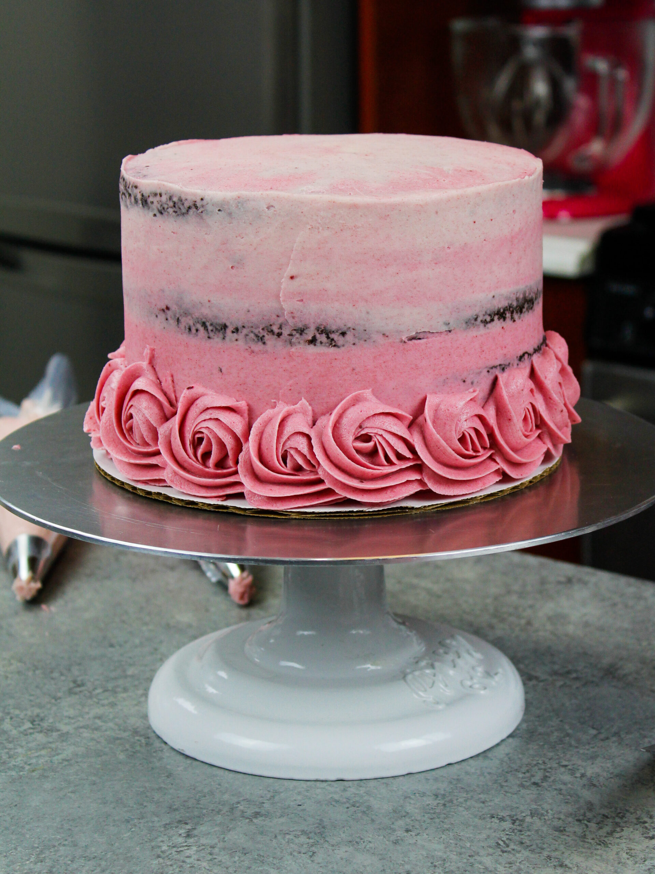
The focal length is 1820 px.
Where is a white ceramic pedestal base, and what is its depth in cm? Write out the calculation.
Location: (336, 686)
Edges: (150, 691), (520, 684)
Size in pixels = sqrt((520 - 150)**2 + (691 - 684)**2) = 370 px
Real size ~ 17.2 cm
Distance = focal length * real size / size in pixels = 1820 * 17.2 / 370 = 84.6 cm
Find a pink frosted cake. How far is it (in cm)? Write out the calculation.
Location: (333, 322)
Edges: (127, 322), (556, 336)
Size in pixels = sqrt((556 - 127)**2 + (336 - 322)**2) = 429 px
Real size ~ 18.5 cm
Distance = focal length * real size / size in pixels = 1820 * 18.5 / 429 = 78.5 cm
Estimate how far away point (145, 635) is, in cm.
96.3
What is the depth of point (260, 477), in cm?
77.1
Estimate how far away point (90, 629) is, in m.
0.970
